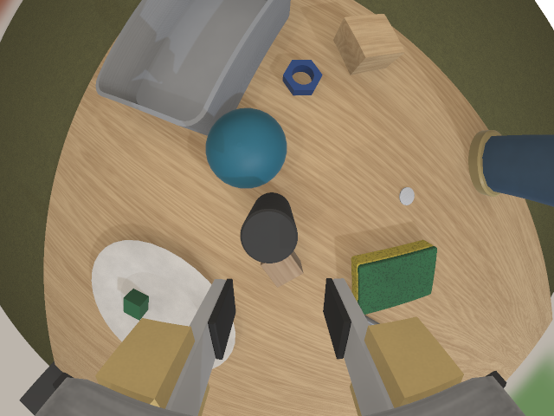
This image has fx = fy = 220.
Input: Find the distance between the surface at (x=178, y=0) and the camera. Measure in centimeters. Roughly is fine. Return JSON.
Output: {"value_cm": 15}
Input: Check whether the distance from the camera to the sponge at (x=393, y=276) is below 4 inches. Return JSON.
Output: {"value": false}
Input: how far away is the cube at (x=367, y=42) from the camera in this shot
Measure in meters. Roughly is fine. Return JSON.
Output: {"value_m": 0.15}
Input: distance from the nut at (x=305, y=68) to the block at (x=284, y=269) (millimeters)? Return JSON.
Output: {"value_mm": 193}
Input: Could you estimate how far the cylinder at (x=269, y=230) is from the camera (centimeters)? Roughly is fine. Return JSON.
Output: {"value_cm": 14}
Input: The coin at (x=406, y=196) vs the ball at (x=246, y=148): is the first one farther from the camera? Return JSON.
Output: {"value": true}
